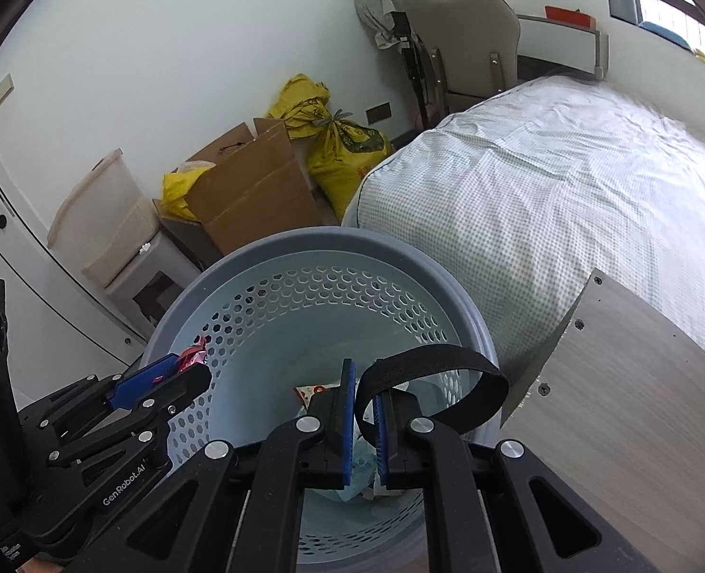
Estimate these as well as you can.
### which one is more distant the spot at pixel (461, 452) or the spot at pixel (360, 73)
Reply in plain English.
I think the spot at pixel (360, 73).

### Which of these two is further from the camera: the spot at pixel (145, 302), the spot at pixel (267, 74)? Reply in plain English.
the spot at pixel (267, 74)

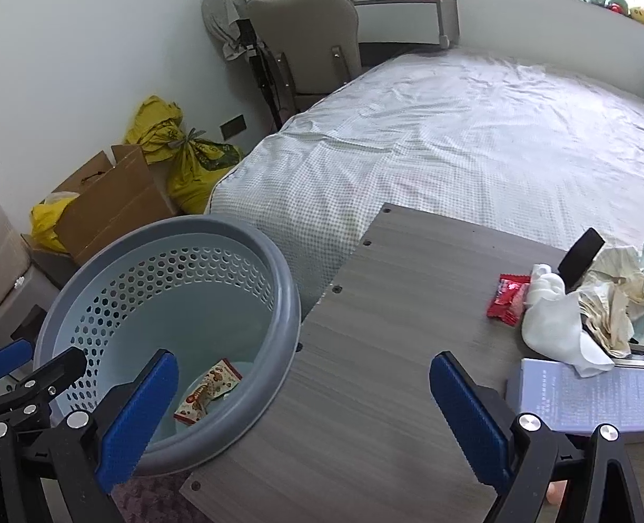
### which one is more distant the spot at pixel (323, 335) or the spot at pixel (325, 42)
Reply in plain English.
I think the spot at pixel (325, 42).

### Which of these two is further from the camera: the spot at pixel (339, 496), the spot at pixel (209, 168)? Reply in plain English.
the spot at pixel (209, 168)

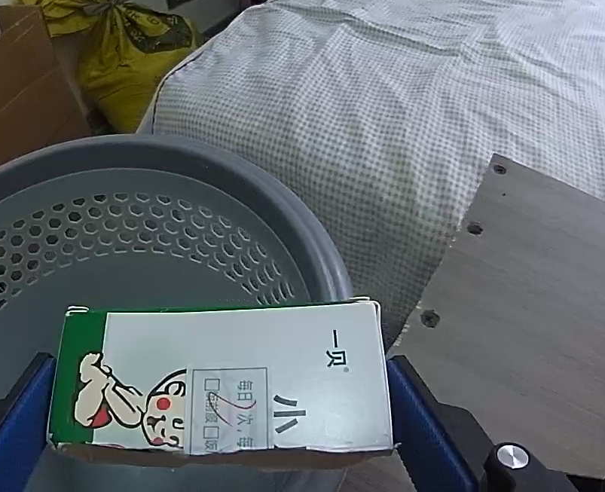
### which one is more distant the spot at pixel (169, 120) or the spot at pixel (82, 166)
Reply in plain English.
I think the spot at pixel (169, 120).

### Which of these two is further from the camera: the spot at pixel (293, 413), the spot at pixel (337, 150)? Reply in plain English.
the spot at pixel (337, 150)

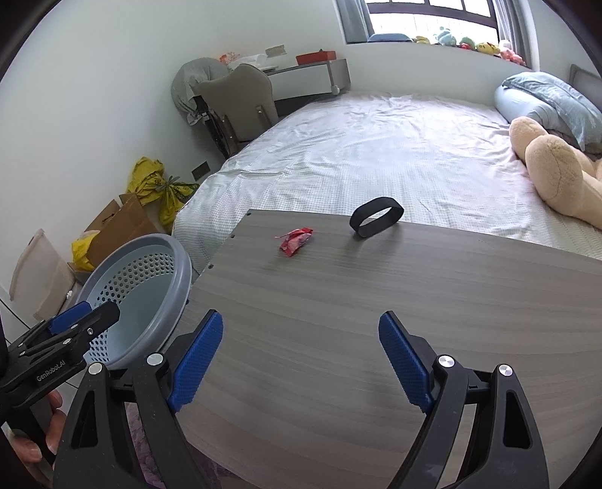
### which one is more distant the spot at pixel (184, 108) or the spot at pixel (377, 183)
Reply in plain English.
I think the spot at pixel (184, 108).

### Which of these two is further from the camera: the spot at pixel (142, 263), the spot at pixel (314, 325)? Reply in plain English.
the spot at pixel (142, 263)

